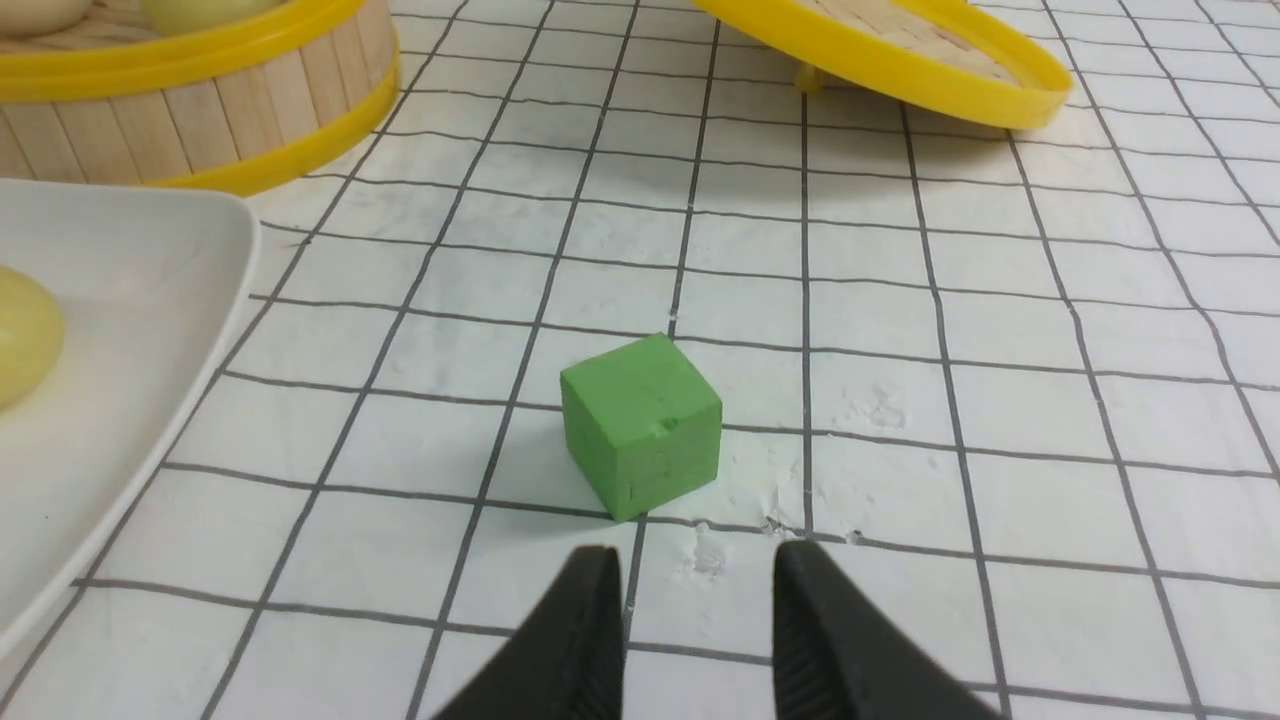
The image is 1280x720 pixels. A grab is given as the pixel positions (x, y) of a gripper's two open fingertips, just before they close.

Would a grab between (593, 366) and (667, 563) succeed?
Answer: Yes

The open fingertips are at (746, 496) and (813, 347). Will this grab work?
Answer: No

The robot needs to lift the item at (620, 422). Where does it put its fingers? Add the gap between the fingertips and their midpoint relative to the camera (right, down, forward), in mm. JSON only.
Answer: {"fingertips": [[521, 520], [788, 444]], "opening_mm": 81, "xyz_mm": [0, 30, 258]}

